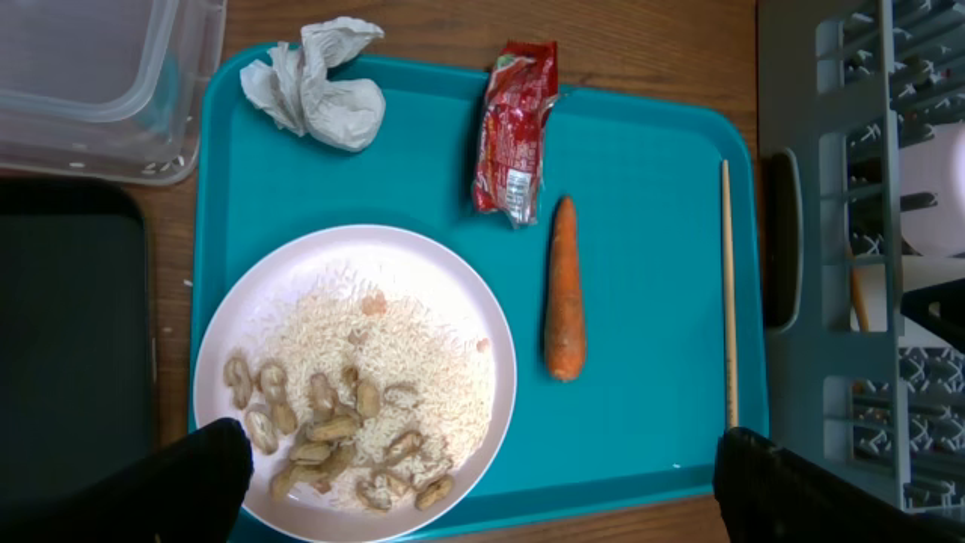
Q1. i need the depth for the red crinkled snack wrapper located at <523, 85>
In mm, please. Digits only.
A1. 337

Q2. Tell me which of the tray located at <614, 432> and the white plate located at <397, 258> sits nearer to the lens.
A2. white plate

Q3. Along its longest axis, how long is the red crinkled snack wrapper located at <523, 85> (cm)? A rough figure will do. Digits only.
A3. 12

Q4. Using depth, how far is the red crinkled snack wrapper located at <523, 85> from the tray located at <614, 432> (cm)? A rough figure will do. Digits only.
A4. 26

